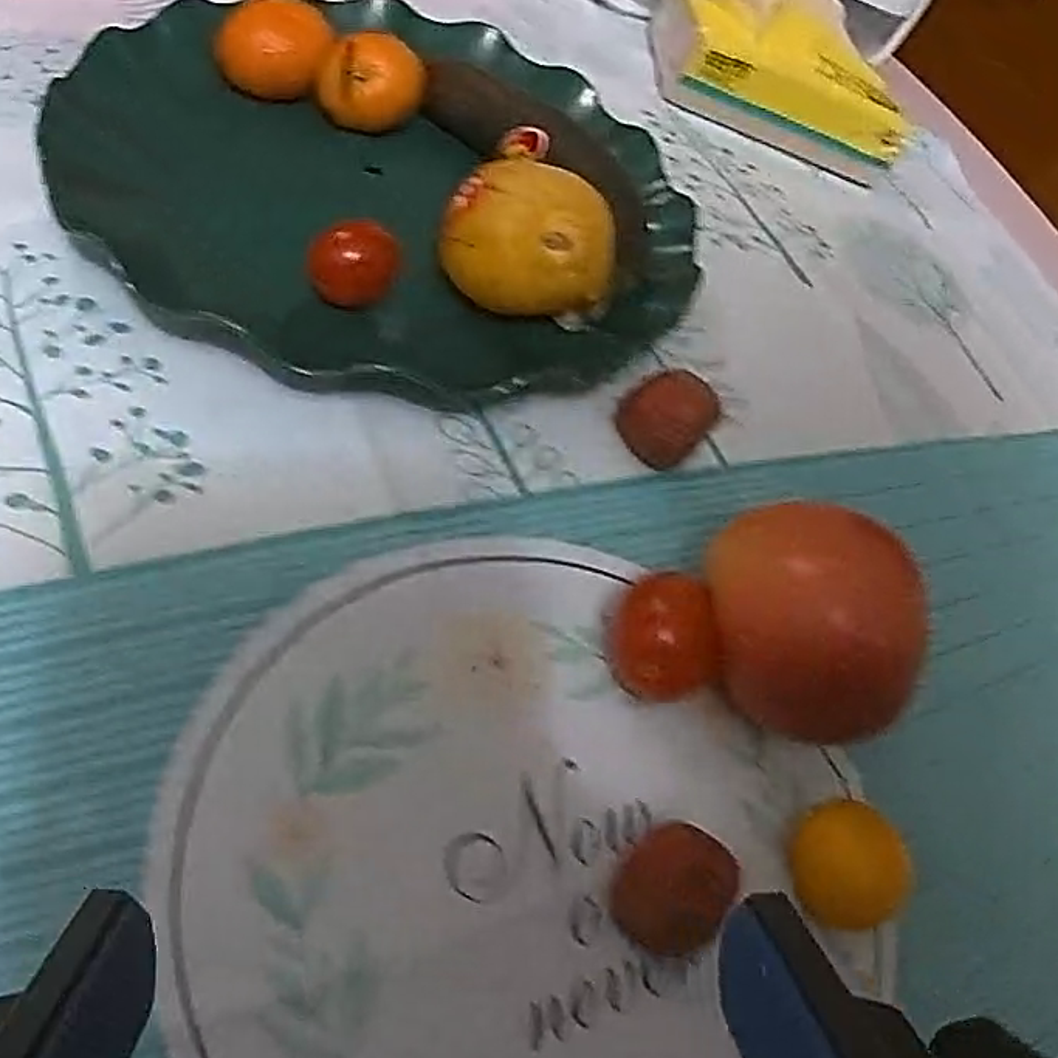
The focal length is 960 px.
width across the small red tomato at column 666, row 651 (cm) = 2.8
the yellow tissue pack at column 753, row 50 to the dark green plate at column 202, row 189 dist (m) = 0.300
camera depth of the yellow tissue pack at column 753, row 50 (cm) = 38.8
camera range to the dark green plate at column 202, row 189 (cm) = 29.1
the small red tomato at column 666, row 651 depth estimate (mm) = 235
